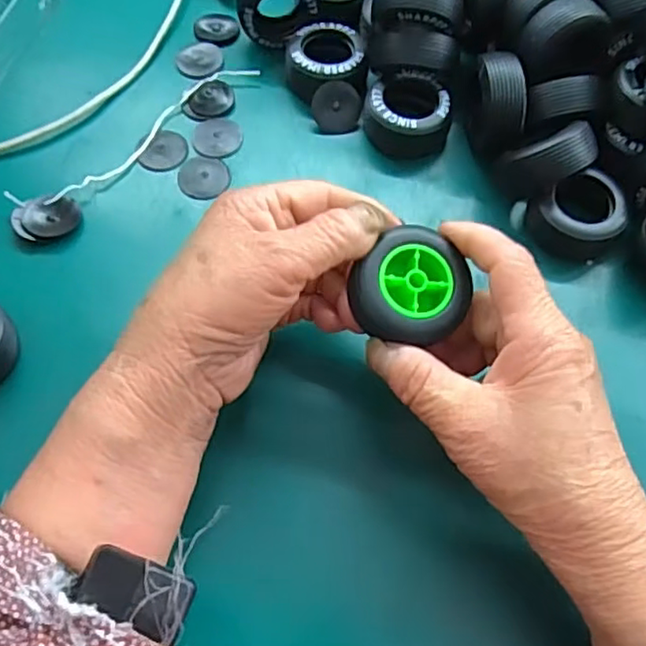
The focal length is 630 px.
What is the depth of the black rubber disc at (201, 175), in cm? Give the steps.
Edges: (177, 178), (231, 178)
Real size: about 3.0 cm
Apparent size = 231 - 177 = 54 px
Distance from the camera = focal length * real size / apparent size = 630 * 3.0 / 54 = 35.0 cm
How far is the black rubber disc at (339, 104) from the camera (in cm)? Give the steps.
Edges: (336, 80), (336, 134)
Real size: about 3.1 cm
Apparent size = 134 - 80 = 54 px
Distance from the camera = focal length * real size / apparent size = 630 * 3.1 / 54 = 36.2 cm
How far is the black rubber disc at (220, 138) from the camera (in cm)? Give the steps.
Edges: (192, 138), (243, 138)
Real size: about 2.9 cm
Apparent size = 243 - 192 = 51 px
Distance from the camera = focal length * real size / apparent size = 630 * 2.9 / 51 = 35.8 cm
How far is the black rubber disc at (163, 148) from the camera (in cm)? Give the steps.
Edges: (179, 134), (151, 171)
Real size: about 2.6 cm
Apparent size = sqrt((179 - 151)^2 + (171 - 134)^2) = 46 px
Distance from the camera = focal length * real size / apparent size = 630 * 2.6 / 46 = 35.6 cm
